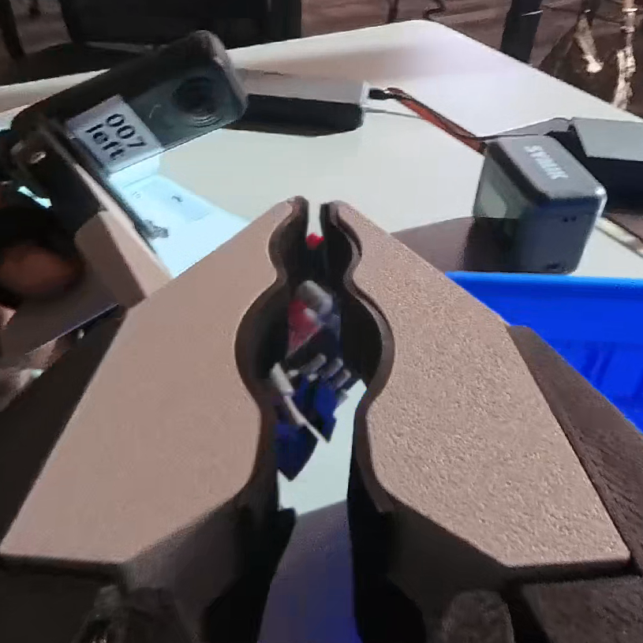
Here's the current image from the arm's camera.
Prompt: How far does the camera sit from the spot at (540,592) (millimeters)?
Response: 66 mm

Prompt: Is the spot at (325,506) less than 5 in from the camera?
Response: no

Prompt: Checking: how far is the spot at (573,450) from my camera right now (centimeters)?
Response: 8.0 cm

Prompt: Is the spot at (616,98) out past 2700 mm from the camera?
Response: no

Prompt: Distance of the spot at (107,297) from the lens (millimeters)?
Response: 214 mm

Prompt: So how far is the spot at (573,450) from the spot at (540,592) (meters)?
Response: 0.020 m

